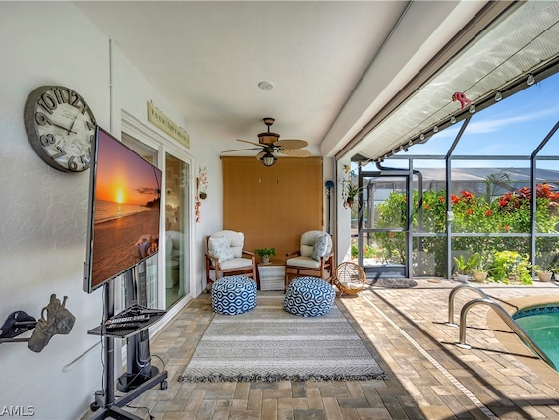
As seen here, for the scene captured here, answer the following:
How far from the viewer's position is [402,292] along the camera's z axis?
420 centimetres

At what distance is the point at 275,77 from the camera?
246 centimetres

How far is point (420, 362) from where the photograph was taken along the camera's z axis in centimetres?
224

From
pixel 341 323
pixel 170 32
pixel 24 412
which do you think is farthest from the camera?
pixel 341 323

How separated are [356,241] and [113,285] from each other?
14.1 feet

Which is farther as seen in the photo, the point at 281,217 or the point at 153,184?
the point at 281,217

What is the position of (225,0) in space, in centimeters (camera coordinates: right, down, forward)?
(-34, -130, 154)

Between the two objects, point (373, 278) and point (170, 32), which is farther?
point (373, 278)

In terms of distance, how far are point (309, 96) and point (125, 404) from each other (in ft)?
10.5

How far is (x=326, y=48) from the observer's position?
2.02 m

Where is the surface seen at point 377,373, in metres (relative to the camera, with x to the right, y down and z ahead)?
(0.82, 1.37, 2.07)

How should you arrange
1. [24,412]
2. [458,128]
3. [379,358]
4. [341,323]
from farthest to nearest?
[458,128] → [341,323] → [379,358] → [24,412]

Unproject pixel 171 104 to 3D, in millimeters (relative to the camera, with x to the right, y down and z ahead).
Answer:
(-1375, -1334, 3142)

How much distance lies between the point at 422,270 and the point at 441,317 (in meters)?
2.05

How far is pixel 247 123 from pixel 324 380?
3395mm

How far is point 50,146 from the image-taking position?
55.0 inches

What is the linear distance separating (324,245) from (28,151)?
11.9ft

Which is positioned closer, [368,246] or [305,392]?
[305,392]

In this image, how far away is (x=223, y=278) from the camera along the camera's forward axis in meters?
3.54

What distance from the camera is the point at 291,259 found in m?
4.33

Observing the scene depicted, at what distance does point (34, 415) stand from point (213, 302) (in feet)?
6.74

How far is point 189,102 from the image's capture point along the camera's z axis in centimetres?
309

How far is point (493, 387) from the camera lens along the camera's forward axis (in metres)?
1.91
